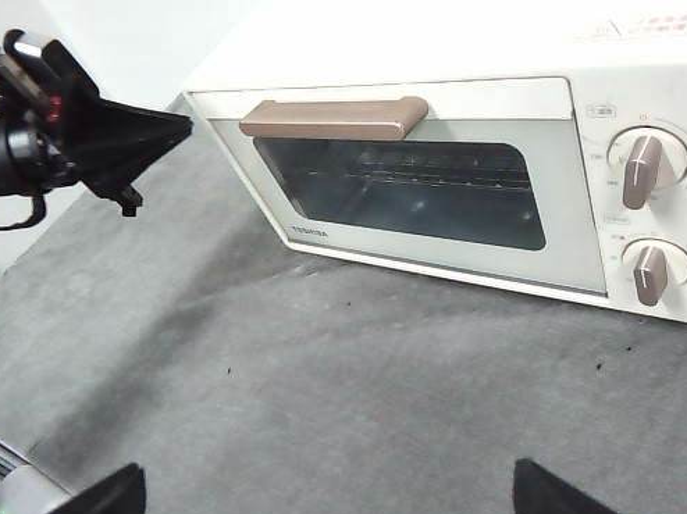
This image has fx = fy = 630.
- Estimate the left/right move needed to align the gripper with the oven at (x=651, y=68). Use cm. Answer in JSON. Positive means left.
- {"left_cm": -13.7}
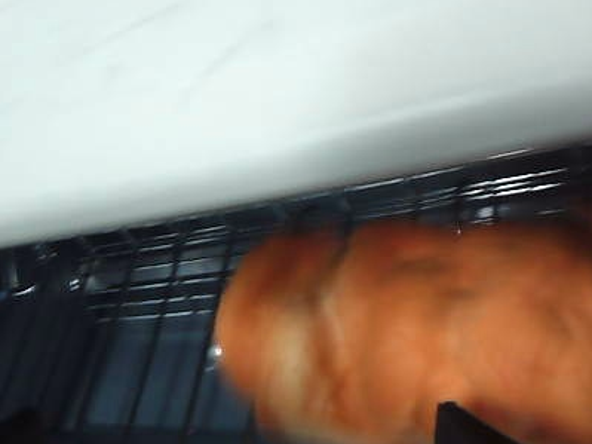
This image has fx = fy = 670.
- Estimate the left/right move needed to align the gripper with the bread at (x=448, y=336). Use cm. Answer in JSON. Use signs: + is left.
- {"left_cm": -4.0}
